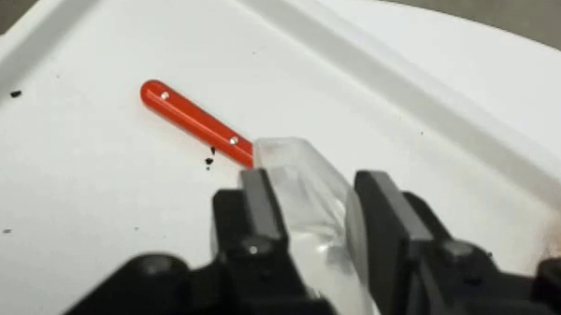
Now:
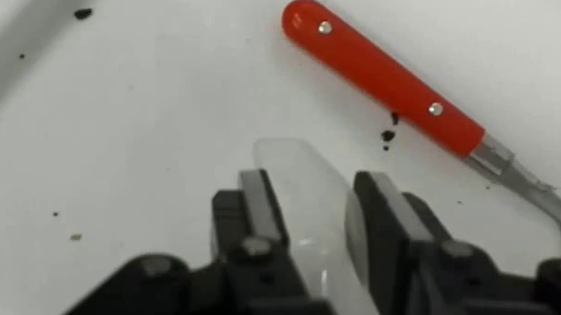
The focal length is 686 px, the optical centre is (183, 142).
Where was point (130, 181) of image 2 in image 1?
[44, 195]
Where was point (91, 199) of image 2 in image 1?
[18, 207]
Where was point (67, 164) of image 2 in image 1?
[3, 185]
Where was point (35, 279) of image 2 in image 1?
out of view
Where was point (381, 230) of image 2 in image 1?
on the gripper
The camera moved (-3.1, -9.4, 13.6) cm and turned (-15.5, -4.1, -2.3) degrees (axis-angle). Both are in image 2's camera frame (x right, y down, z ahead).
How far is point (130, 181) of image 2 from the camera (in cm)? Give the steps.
Same point in image 1: (44, 195)
Lens distortion: small
Without the rotation = (44, 195) rotated by (15.5, 4.1, 2.3) degrees = (95, 3)
Shift in y = 3 - 181 = -178 px
Pixels from centre = 3 - 142 = -139 px
Depth = (focal length * move down - pixels from centre * move ahead) / shift = (686 * (-9.4) - (-139) * 13.6) / (-178) = (-6448.4 - (-1890.4)) / (-178) = -4558 / (-178) = 25.6 cm
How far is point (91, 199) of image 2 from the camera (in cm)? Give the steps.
Same point in image 1: (18, 207)
Lens distortion: small
Without the rotation = (18, 207) rotated by (15.5, 4.1, 2.3) degrees = (69, 15)
Shift in y = 15 - 199 = -184 px
Pixels from centre = 15 - 142 = -127 px
Depth = (focal length * move down - pixels from centre * move ahead) / shift = (686 * (-9.4) - (-127) * 13.6) / (-184) = (-6448.4 - (-1727.2)) / (-184) = -4721.2 / (-184) = 25.7 cm
